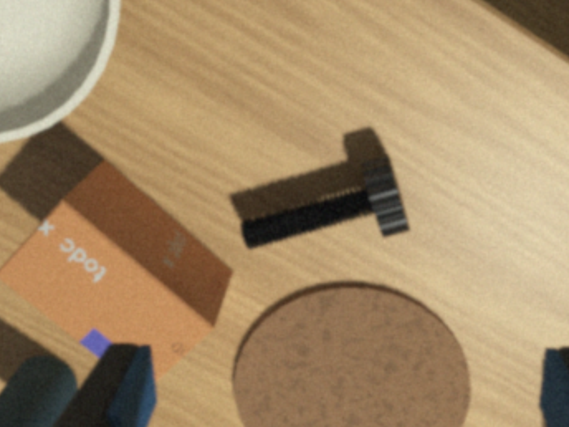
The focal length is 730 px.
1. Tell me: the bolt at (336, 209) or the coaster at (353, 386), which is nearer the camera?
bolt
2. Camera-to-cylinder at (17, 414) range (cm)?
27.9
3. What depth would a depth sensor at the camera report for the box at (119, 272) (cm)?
24.7
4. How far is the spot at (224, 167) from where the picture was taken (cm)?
27.9
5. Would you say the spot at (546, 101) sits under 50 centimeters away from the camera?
Yes.
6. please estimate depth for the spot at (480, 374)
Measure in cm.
30.3
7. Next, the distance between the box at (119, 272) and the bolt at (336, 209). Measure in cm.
7.8
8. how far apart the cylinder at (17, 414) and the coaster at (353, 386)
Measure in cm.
13.1
